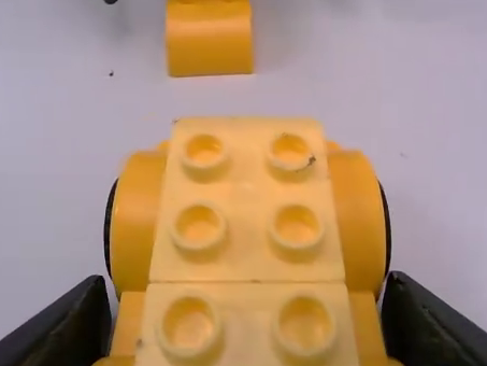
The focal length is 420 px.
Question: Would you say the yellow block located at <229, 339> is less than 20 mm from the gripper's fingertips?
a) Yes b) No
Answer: b

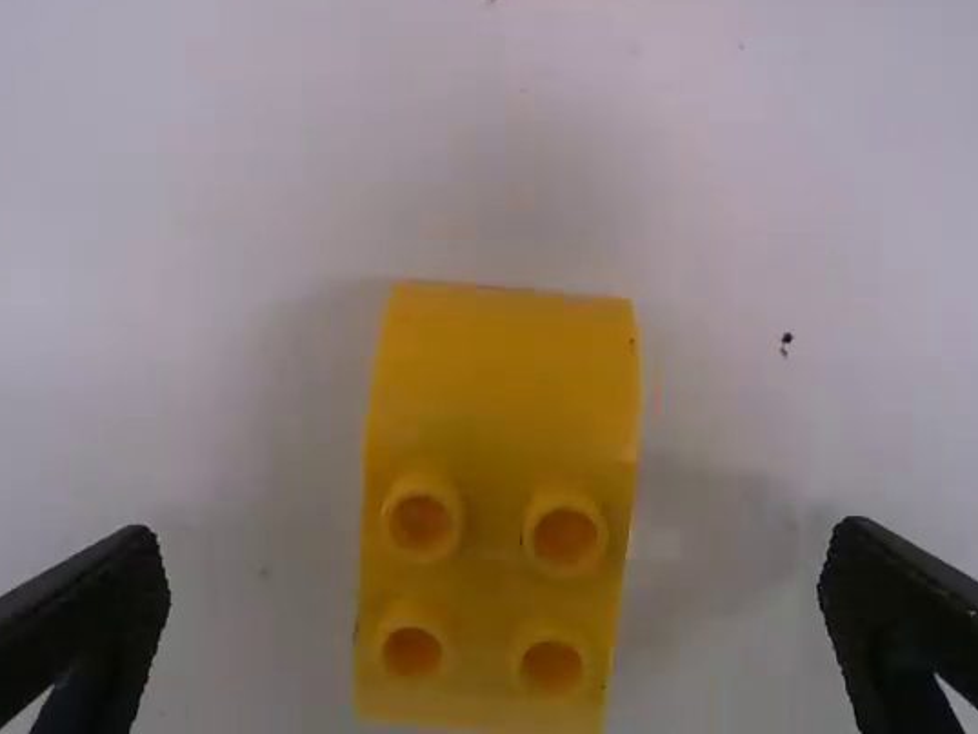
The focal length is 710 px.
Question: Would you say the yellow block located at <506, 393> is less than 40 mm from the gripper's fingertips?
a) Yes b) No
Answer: a

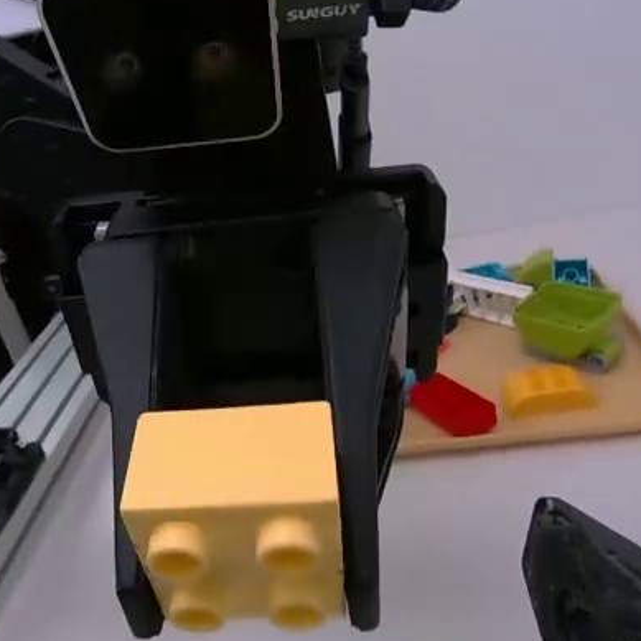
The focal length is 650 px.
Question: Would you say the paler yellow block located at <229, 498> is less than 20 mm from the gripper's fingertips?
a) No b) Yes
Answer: b

